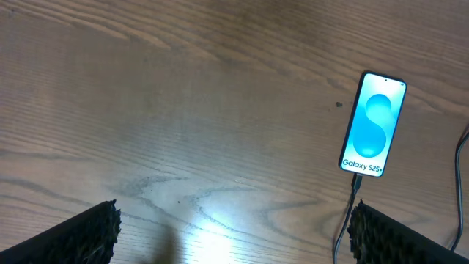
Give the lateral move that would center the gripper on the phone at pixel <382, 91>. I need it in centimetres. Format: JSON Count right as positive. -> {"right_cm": 23.0}
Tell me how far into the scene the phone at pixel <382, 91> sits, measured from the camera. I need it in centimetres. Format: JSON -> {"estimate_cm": 37.2}
